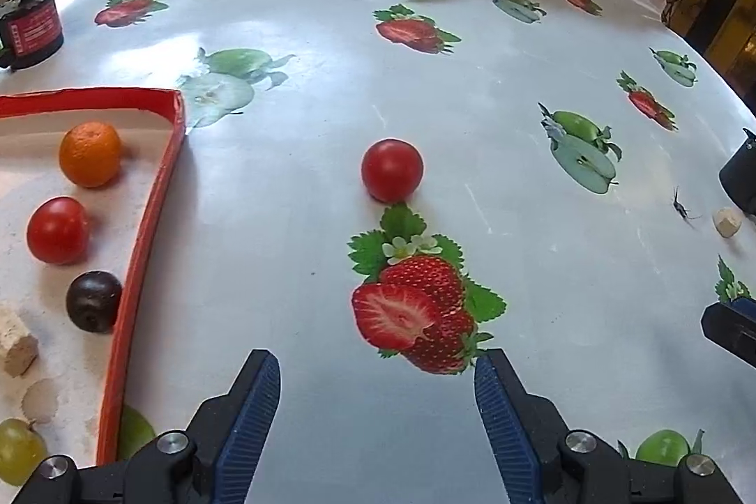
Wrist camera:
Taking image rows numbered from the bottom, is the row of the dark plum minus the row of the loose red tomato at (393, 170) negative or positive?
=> Negative.
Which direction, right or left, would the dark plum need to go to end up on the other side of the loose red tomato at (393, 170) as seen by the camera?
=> Right.
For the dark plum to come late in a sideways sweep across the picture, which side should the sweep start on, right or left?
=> Right.
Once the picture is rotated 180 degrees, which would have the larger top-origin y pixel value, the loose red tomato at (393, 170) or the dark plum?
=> The loose red tomato.
